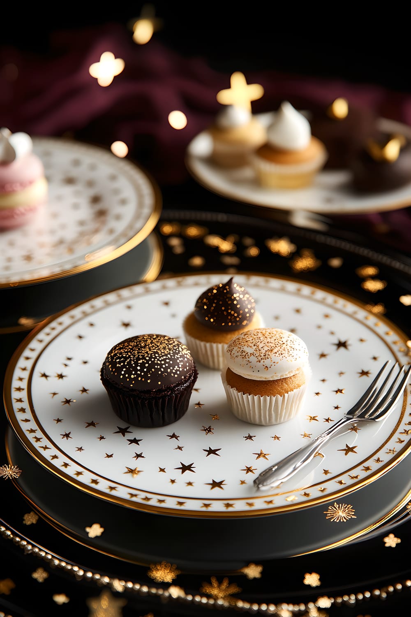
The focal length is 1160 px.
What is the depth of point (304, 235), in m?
0.76
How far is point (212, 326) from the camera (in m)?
0.60
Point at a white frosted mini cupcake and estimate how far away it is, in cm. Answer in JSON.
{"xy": [265, 376], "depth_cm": 55.5}
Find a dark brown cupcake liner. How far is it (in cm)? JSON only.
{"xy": [150, 404], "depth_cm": 55.4}
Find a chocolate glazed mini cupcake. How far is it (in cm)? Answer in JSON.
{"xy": [148, 380], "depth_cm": 55.3}
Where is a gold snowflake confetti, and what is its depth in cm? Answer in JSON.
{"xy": [220, 589], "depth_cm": 50.3}
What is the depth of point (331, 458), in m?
0.54
